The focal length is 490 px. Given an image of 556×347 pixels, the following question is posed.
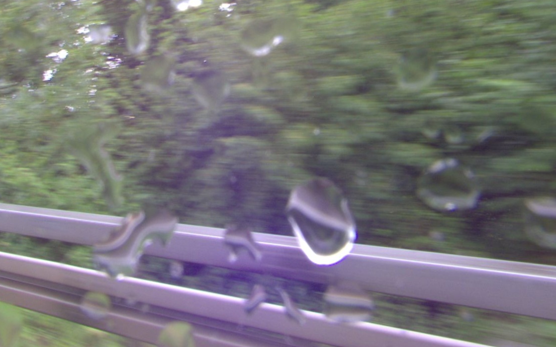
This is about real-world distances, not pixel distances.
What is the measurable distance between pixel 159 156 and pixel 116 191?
2.12 feet

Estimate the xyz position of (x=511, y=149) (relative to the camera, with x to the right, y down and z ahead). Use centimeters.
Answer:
(258, -27, 580)

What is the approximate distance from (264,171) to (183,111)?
1.41 metres

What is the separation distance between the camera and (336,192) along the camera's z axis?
5.01 m

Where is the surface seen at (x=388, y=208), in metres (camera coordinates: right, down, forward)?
(0.99, 0.30, 4.66)

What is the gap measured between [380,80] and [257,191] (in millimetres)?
2089

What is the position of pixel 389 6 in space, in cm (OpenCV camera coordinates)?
(108, -157, 484)

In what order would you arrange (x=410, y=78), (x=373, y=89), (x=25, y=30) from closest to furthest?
1. (x=410, y=78)
2. (x=373, y=89)
3. (x=25, y=30)

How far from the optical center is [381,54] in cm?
534

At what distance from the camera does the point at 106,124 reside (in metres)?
6.25

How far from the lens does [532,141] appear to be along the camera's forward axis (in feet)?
15.4

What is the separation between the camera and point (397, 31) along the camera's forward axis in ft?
18.9

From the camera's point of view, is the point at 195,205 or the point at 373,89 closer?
the point at 195,205

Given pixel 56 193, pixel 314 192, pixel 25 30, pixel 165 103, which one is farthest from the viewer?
pixel 25 30

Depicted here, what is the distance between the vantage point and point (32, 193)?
5.32 metres

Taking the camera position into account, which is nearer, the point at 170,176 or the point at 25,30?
the point at 170,176

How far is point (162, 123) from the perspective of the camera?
5697 mm

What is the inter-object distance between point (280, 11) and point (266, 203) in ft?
6.26

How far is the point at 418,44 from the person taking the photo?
18.7ft

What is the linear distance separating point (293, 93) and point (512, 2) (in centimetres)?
484

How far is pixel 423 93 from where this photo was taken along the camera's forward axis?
4.54 metres

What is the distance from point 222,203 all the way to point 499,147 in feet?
10.5
